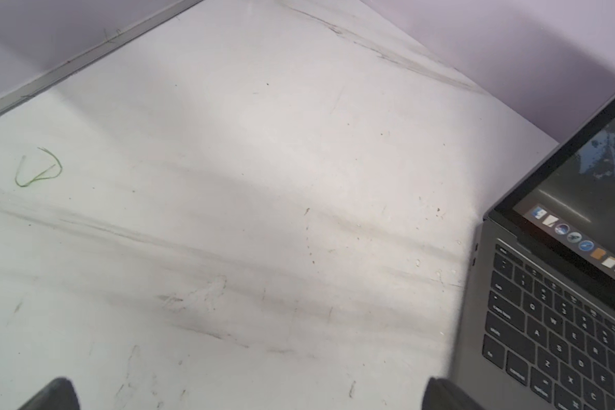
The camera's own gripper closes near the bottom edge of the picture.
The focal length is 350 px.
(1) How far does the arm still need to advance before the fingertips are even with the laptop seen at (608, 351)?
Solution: Close to 0.133 metres.
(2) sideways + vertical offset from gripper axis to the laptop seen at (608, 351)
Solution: Go 0.278 metres right and 0.135 metres down.
